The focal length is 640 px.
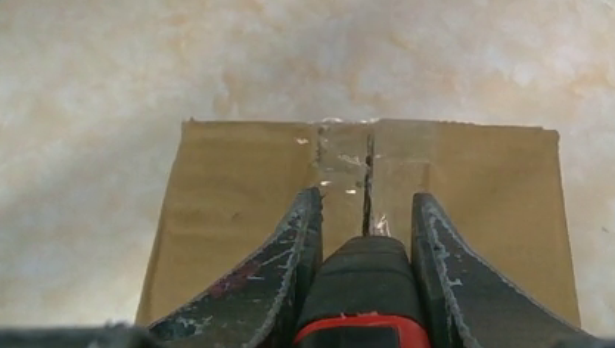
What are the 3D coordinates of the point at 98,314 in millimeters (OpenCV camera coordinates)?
(-126, 85, 419)

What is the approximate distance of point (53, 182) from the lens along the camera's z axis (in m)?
0.468

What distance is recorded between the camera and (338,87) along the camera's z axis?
0.483m

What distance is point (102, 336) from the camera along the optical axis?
0.037 meters

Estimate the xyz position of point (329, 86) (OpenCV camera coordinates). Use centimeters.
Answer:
(1.8, -6.7, 48.4)

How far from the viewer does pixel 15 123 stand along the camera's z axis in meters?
0.494

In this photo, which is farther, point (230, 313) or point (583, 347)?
point (230, 313)

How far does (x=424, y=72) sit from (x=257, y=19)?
14.4 centimetres

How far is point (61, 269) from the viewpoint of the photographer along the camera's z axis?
1.433 feet

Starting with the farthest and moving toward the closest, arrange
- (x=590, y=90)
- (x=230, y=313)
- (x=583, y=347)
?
(x=590, y=90) > (x=230, y=313) > (x=583, y=347)

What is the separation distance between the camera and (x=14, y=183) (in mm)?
470

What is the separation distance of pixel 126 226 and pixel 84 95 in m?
0.118

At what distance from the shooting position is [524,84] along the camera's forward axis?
0.470m

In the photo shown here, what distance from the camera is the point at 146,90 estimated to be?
0.497 metres

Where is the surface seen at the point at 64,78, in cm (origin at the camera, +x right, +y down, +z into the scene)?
(-18.3, -7.4, 50.9)

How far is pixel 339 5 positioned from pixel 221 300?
1.518 ft

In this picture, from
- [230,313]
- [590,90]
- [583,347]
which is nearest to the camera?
[583,347]

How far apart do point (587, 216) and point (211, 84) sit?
0.290 meters

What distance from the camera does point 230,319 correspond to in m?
0.081

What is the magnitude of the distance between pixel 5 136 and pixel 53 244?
0.328ft
